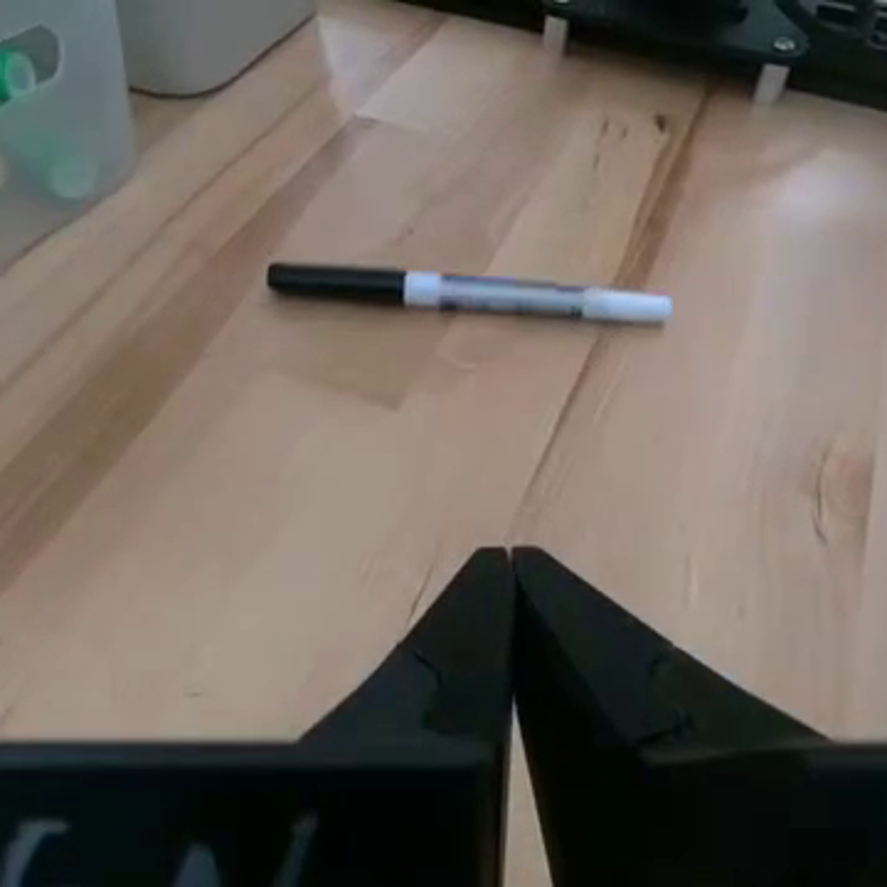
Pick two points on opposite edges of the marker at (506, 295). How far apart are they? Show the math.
Actual size ~ 14.0 cm
Edges: (268, 277), (671, 309)
Size in the image = sqrt((671 - 268)**2 + (309 - 277)**2) = 404 px
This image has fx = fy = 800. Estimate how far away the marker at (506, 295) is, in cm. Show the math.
Depth = focal length * actual size / size in the image = 800 * 14.0 / 404 = 27.7 cm
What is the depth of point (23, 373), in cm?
25.4
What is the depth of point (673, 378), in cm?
26.2
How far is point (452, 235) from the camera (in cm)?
30.5
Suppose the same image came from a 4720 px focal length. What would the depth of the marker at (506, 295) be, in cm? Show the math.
Depth = focal length * actual size / size in the image = 4720 * 14.0 / 404 = 163.6 cm
